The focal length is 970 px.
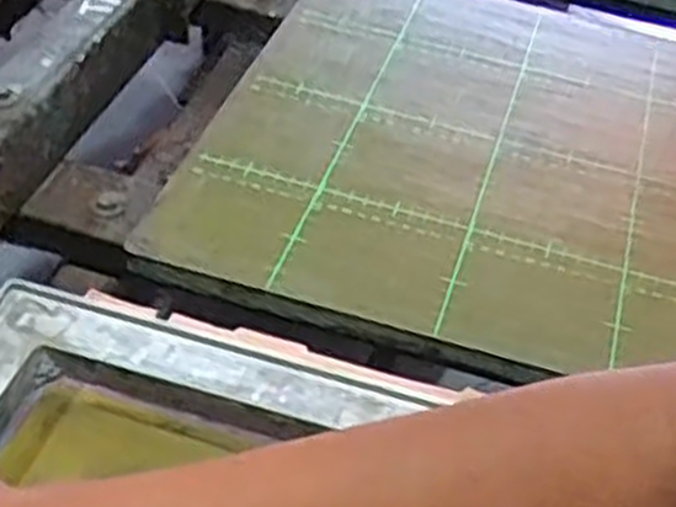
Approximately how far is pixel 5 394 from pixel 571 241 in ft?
1.129

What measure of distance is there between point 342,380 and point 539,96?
0.338 m

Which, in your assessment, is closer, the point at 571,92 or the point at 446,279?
the point at 446,279

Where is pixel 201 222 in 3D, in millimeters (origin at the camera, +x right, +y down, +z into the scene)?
(-83, -19, 606)

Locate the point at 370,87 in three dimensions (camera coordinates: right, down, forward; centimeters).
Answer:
(2.4, -12.3, 72.3)

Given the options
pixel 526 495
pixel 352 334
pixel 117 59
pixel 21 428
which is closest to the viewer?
pixel 526 495

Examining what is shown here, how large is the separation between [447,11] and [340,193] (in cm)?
25.7

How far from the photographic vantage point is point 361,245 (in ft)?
1.984

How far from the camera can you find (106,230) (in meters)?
0.628

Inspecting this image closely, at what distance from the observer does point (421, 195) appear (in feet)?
2.109

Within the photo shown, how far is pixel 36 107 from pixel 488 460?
0.406 m

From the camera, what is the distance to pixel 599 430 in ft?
1.028

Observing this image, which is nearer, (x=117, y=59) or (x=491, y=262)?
(x=491, y=262)

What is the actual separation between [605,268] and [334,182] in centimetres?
18.4

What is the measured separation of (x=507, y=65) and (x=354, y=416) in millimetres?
389

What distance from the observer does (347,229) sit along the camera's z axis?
2.017ft

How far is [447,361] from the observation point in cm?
55.3

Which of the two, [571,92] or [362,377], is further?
[571,92]

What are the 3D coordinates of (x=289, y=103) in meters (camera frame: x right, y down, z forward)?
(-0.034, -0.108, 0.707)

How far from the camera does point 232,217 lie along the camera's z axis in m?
0.612

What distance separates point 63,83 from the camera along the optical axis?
0.638 metres

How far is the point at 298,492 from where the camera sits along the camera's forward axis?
13.68 inches

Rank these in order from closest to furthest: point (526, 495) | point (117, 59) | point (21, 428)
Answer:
point (526, 495)
point (21, 428)
point (117, 59)
